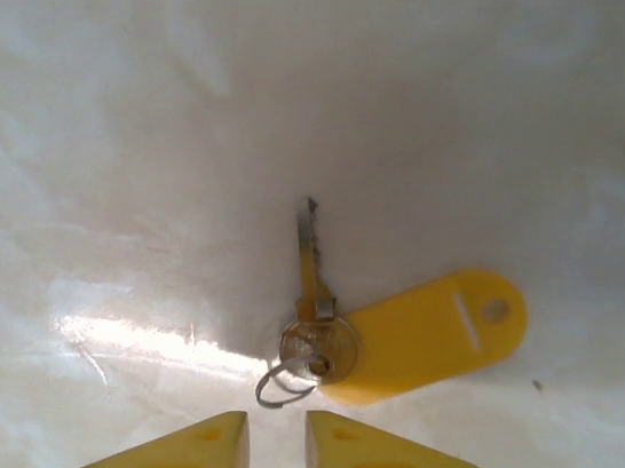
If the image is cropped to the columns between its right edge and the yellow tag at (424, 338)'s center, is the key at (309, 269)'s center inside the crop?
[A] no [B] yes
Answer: A
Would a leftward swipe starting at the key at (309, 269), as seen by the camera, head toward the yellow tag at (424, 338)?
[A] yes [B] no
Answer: B
